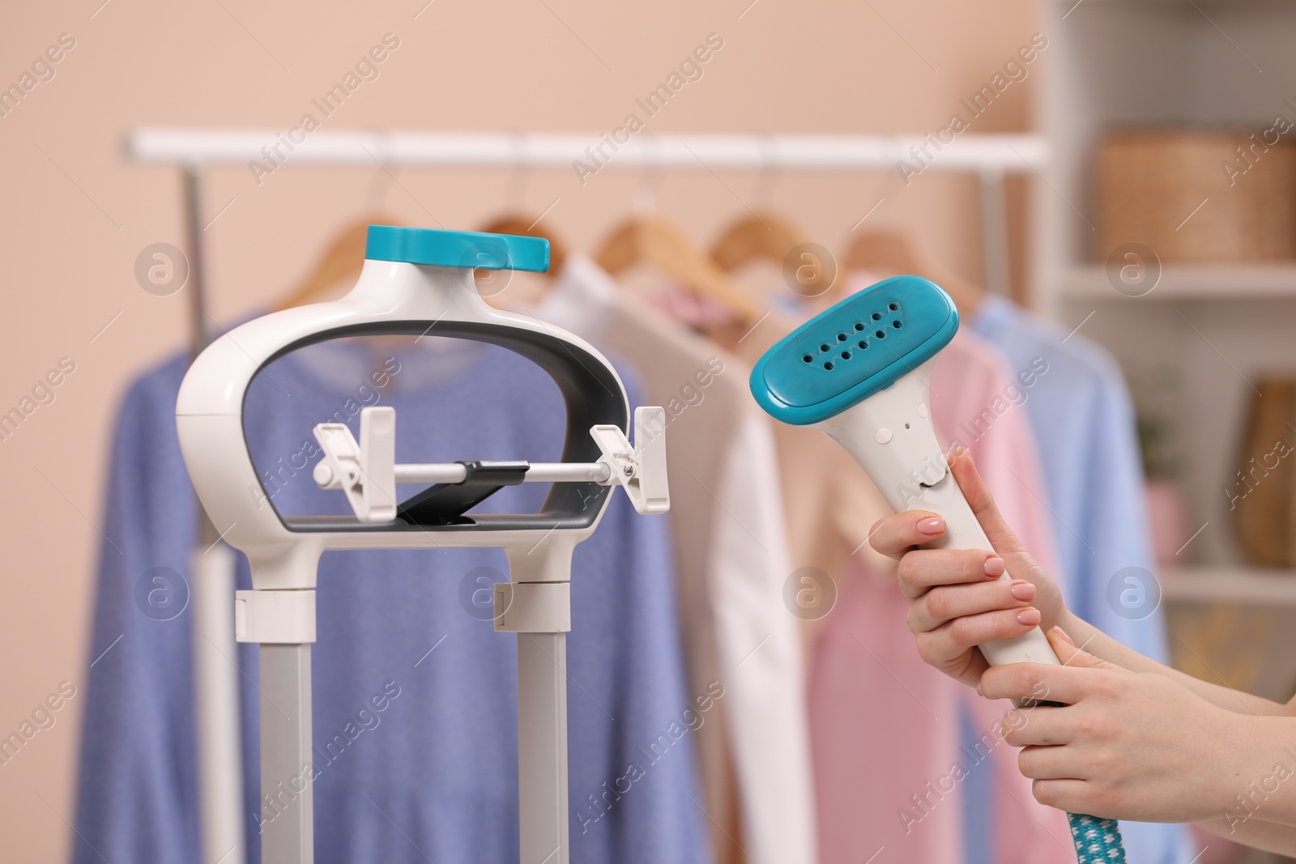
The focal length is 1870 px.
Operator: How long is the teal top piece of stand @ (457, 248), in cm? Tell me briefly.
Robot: I'd say 10.5 cm.
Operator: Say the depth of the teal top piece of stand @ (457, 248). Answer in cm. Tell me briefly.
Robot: Roughly 106.8 cm from the viewpoint.
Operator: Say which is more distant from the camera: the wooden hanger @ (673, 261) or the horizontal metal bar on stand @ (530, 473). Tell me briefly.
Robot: Probably the wooden hanger.
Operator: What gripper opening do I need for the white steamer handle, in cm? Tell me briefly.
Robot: Around 4.0 cm, I'd say.
